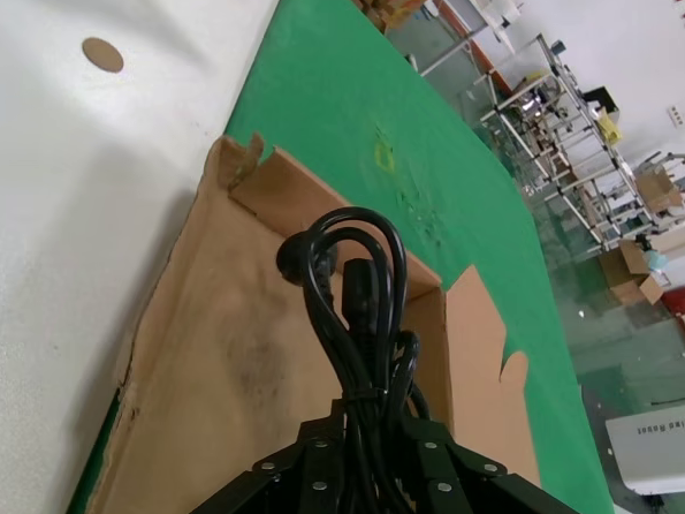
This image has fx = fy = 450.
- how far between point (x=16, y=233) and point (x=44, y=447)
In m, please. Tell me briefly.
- Point (x=16, y=233) and point (x=44, y=447) sit about 0.098 meters from each other.
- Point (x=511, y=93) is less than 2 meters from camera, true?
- No
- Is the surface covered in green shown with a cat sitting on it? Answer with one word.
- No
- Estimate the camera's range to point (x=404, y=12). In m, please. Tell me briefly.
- Looking through the camera, point (x=404, y=12) is about 1.751 meters away.
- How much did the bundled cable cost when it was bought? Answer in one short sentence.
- The photo can't tell us what was paid for it.
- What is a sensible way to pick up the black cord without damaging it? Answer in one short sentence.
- Grip it gently around the tied bundle and avoid yanking or sharply bending it.
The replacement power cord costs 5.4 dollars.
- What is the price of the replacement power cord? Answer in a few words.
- 5.4 dollars
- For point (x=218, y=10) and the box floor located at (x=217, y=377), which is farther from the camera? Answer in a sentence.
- For point (x=218, y=10) versus the box floor located at (x=217, y=377), the deeper object is point (x=218, y=10).
